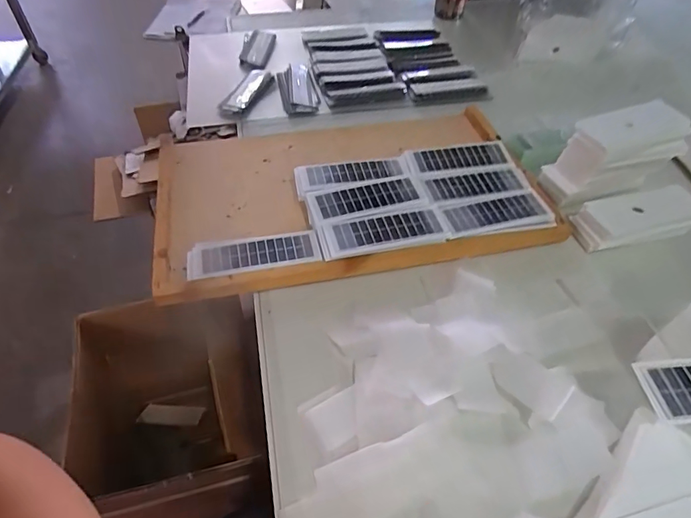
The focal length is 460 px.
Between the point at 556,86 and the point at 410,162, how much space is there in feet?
1.873

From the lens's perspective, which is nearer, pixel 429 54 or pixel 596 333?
pixel 596 333

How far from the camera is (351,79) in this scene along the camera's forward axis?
0.844 metres

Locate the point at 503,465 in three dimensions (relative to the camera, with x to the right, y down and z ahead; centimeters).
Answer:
(13.8, 18.1, 40.1)

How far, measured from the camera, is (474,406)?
1.382 ft

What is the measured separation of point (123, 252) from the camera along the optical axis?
5.355ft

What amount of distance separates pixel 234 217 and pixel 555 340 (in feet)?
1.341

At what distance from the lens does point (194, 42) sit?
1.122m

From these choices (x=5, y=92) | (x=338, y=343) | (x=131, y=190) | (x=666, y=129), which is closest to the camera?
(x=338, y=343)

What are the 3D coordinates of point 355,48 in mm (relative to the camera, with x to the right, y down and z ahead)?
(20, -435, 947)

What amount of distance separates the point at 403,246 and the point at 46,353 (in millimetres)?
1727

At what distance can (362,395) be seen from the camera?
432mm

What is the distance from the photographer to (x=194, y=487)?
0.662 metres

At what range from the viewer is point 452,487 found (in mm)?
386

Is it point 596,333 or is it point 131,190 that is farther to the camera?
point 131,190

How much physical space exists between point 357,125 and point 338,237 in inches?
12.24

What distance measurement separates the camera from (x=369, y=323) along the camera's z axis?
19.16 inches

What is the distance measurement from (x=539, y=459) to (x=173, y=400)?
793 mm

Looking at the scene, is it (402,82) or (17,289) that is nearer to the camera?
(402,82)

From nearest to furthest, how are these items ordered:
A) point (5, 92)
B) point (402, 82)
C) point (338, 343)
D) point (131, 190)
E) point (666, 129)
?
point (338, 343) < point (666, 129) < point (402, 82) < point (131, 190) < point (5, 92)

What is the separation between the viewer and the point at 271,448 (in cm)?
40.3

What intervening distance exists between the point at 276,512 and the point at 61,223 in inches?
64.50

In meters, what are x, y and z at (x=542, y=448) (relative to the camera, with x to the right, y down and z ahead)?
(0.177, 0.170, 0.411)
